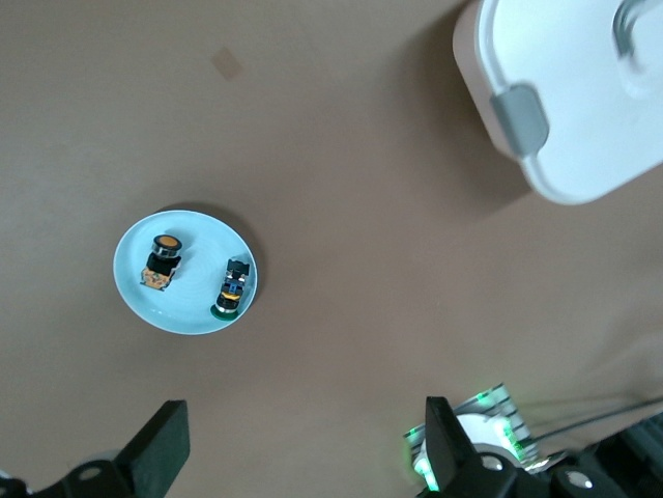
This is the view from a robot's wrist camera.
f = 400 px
Is the light blue plate at 193,232 less than 29 cm from the camera?
A) No
B) Yes
A)
Depth estimate for the white box at 579,99, please.
A) 8 cm
B) 36 cm
C) 4 cm
D) 17 cm
B)
Can you see whether the orange switch at 162,261 or pixel 524,50 is farther from the camera?
A) the orange switch at 162,261
B) pixel 524,50
A)
Distance of pixel 79,177 from the lens?
A) 24 cm
B) 49 cm
C) 12 cm
D) 6 cm
B)
Find the distance between the blue-green cap at 223,315 and the camera.
A) 55 cm
B) 106 cm
C) 205 cm
D) 397 cm
A)
What depth would a depth sensor at the camera report for pixel 107,340?
A) 58 cm
B) 253 cm
C) 122 cm
D) 28 cm
A)
